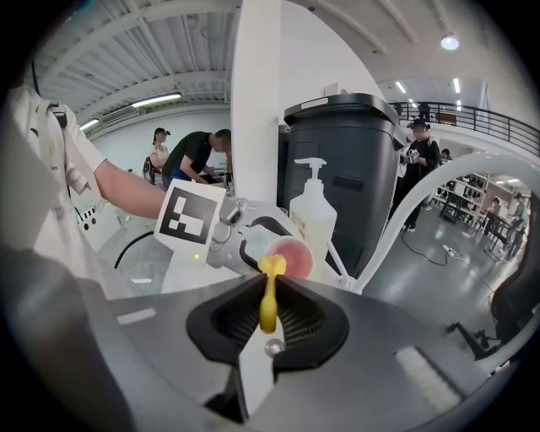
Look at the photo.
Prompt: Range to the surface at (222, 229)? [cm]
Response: About 15.1 centimeters

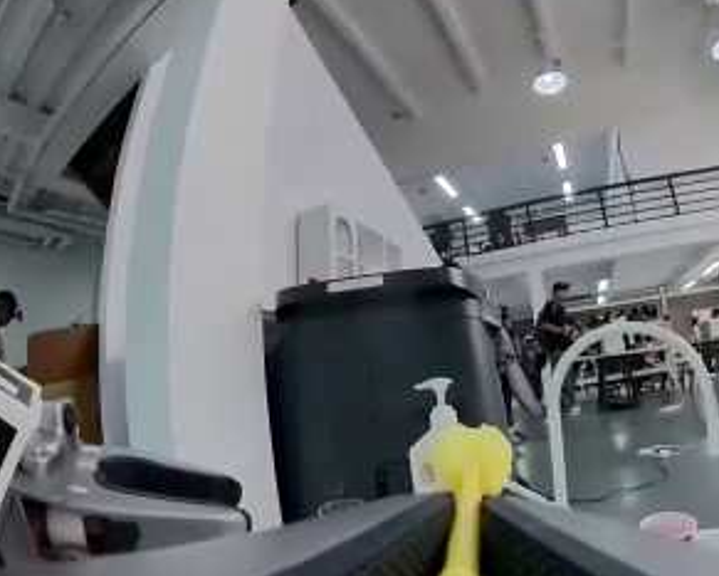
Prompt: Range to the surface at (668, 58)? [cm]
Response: About 402.1 centimeters

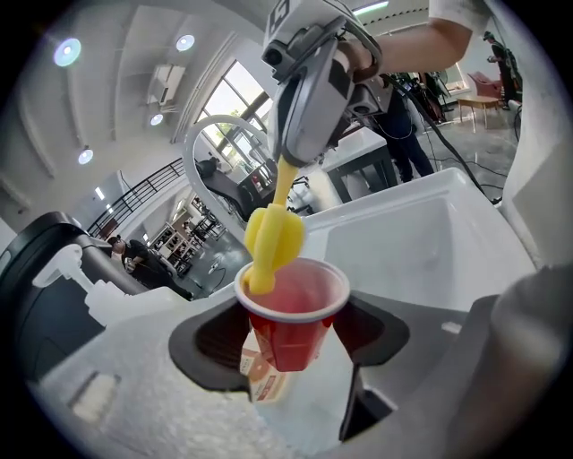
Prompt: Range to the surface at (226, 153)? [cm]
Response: About 475.7 centimeters

